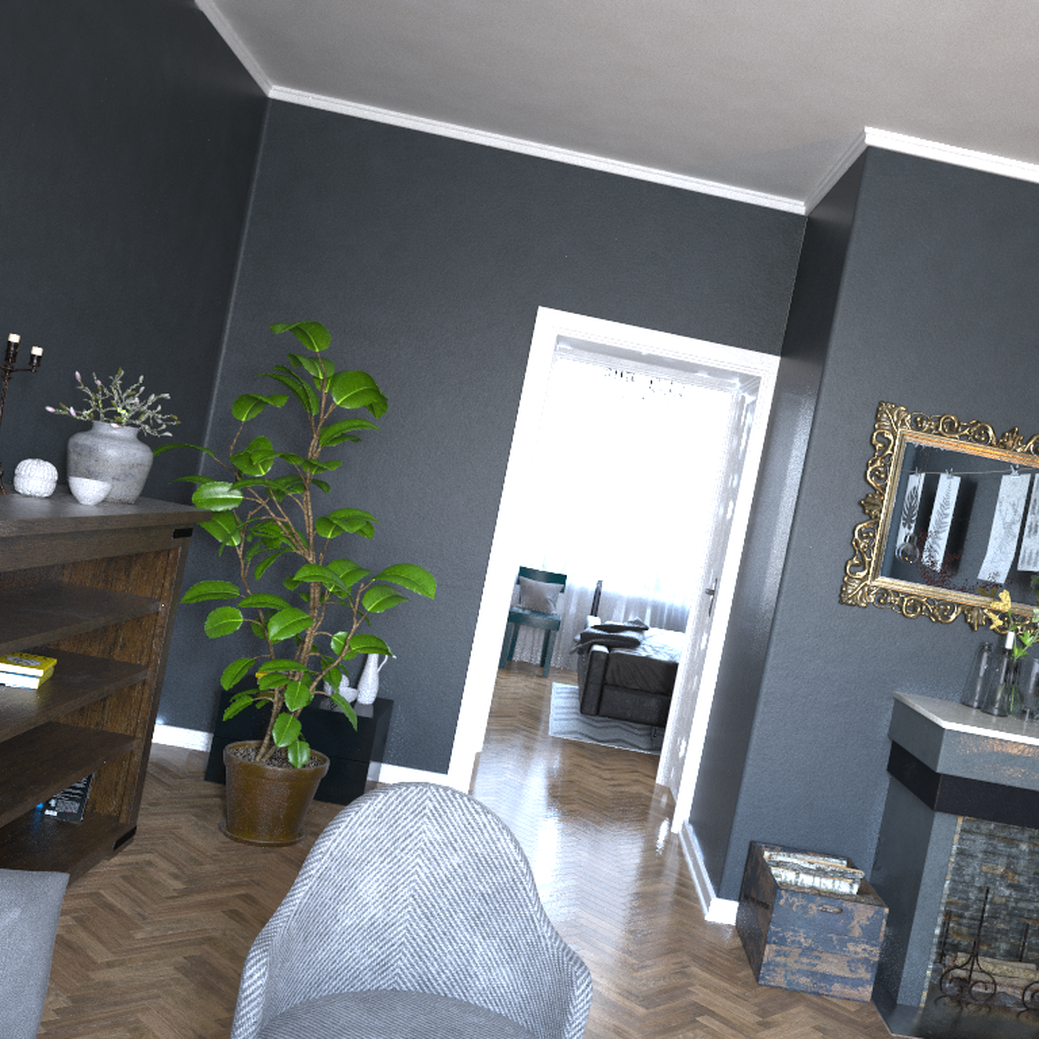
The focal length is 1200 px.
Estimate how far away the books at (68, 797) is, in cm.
400.4
